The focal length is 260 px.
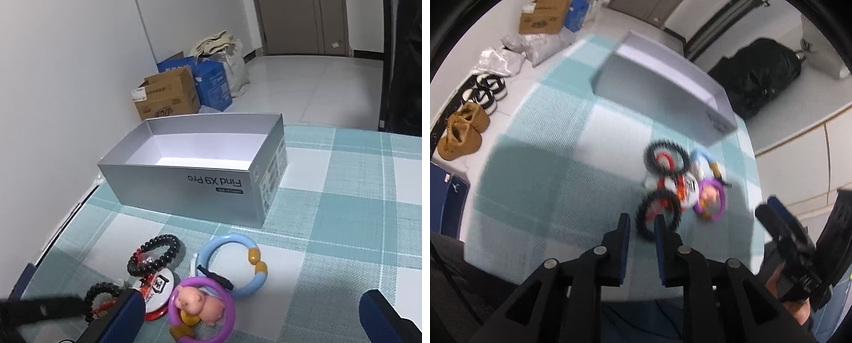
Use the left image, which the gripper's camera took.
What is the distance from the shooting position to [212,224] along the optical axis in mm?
233

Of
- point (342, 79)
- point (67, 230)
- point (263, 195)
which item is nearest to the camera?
point (263, 195)

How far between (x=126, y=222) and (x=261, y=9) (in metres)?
2.53

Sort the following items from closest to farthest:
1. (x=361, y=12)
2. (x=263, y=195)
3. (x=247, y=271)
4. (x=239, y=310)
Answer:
1. (x=239, y=310)
2. (x=247, y=271)
3. (x=263, y=195)
4. (x=361, y=12)

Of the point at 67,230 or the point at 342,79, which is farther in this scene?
the point at 342,79

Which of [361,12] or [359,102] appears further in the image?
[361,12]

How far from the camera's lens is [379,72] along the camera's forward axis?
5.108 ft

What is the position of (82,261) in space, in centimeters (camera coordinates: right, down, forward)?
(-14.4, 8.9, 24.4)

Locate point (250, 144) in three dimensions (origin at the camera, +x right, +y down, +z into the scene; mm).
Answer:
(43, -30, 279)

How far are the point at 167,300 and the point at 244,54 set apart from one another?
243.7 cm

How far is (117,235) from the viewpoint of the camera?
0.852ft

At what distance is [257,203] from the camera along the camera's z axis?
198mm

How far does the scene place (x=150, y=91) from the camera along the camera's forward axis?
3.636 ft

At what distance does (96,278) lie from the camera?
219mm

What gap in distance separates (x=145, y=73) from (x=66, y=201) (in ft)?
2.43

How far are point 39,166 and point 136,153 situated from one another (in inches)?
31.10

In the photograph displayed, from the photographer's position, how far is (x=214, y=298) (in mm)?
158

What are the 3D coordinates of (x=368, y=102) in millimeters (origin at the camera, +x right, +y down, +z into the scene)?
(842, -422, 1194)

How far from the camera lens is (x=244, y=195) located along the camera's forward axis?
19.4 cm

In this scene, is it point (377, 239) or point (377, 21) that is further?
point (377, 21)

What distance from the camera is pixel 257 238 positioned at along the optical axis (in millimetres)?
205

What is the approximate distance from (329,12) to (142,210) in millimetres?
2396

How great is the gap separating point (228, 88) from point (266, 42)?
1258 mm
